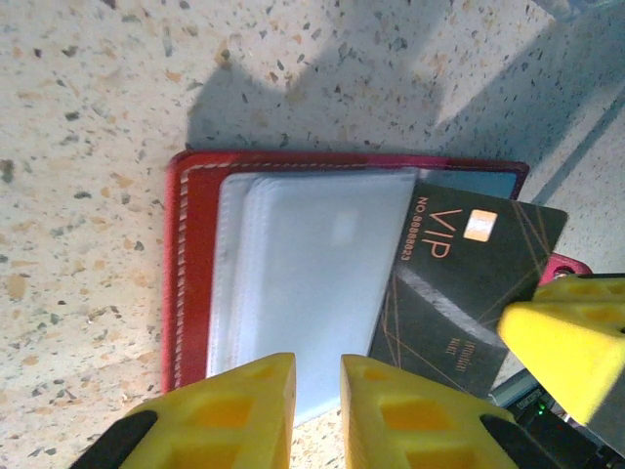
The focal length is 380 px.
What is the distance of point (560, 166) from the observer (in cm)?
20.5

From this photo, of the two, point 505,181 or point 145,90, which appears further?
point 505,181

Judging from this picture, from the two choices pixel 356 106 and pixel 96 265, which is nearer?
pixel 96 265

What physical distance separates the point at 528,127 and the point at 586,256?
20.2 centimetres

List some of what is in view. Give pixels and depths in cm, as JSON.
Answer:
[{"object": "speckled table", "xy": [78, 98], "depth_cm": 7.0}, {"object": "dark VIP card", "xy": [459, 283], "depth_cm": 13.9}, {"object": "red book-style card holder", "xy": [190, 274], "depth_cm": 9.4}]

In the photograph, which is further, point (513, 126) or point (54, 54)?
point (513, 126)

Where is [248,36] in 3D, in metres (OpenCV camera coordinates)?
(-0.014, -0.043, 0.083)

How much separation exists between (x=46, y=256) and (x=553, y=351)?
0.148m

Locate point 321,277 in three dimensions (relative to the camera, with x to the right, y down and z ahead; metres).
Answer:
(0.003, 0.014, 0.117)

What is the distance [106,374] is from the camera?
0.323 feet

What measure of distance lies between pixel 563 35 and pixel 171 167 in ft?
0.543

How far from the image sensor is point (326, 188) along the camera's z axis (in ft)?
0.336

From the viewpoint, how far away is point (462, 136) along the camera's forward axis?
0.470 ft

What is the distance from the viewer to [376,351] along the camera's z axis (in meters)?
0.151

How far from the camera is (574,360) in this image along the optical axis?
0.394 feet

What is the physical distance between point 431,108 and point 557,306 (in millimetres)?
82

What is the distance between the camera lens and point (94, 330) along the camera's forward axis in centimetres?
9.2

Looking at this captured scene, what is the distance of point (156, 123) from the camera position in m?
0.080
